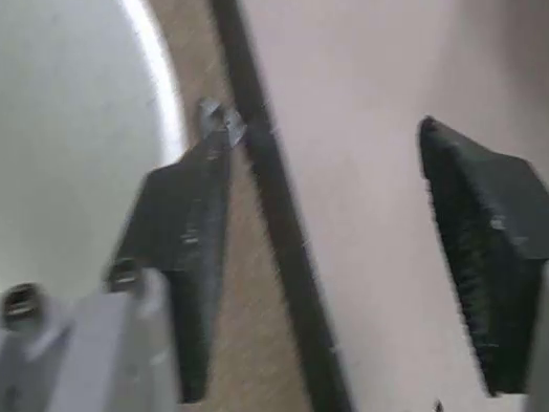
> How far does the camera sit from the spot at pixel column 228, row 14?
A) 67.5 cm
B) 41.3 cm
A
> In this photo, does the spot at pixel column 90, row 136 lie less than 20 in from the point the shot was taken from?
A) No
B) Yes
B
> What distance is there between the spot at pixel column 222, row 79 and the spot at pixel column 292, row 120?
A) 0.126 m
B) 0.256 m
A
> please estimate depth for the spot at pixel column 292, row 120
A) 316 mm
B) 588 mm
B
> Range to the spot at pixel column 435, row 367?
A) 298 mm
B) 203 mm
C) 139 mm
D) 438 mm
D
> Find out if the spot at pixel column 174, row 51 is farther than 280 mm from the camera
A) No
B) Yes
B
